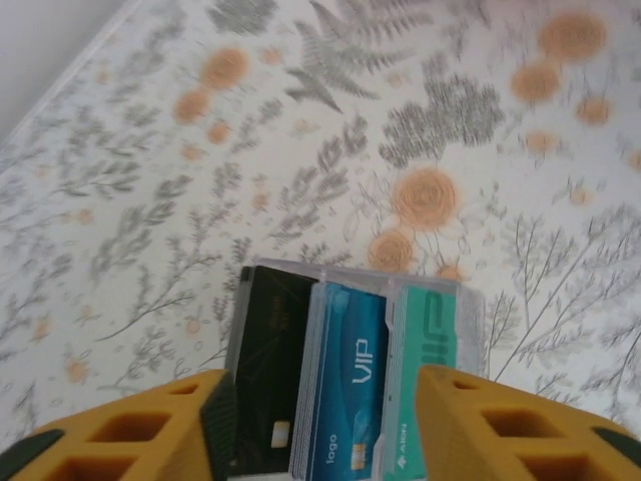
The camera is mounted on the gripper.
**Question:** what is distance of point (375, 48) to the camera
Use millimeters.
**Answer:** about 291 mm

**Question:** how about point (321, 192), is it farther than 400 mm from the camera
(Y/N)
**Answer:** N

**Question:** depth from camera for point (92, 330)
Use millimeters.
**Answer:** about 283 mm

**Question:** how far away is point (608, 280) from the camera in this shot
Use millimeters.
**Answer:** about 218 mm

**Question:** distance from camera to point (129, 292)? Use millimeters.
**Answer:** about 284 mm

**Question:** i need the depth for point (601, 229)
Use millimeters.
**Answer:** about 225 mm

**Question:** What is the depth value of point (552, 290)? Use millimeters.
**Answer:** about 223 mm

